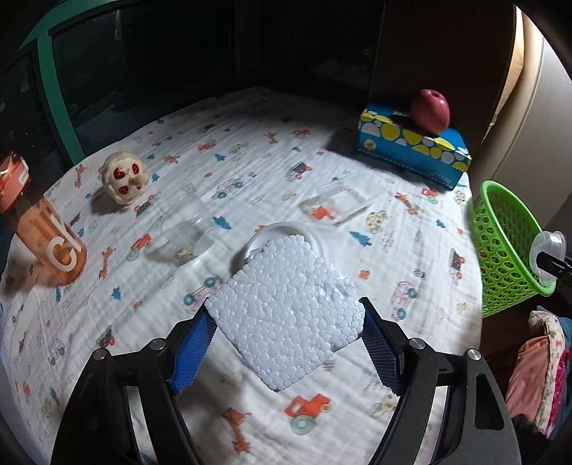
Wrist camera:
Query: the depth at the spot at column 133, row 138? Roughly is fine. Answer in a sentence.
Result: The camera's distance to the spot at column 133, row 138 comes out to 401 millimeters.
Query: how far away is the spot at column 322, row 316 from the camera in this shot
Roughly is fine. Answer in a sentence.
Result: The range from the camera to the spot at column 322, row 316 is 96 millimeters.
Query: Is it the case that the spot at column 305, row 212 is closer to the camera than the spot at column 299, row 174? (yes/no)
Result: Yes
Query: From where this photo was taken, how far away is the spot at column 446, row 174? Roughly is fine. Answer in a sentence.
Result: The estimated depth of the spot at column 446, row 174 from the camera is 322 millimeters.
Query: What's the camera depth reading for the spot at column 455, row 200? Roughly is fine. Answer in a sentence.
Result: Looking through the camera, the spot at column 455, row 200 is about 321 millimeters away.
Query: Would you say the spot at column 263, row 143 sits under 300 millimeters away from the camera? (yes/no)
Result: No
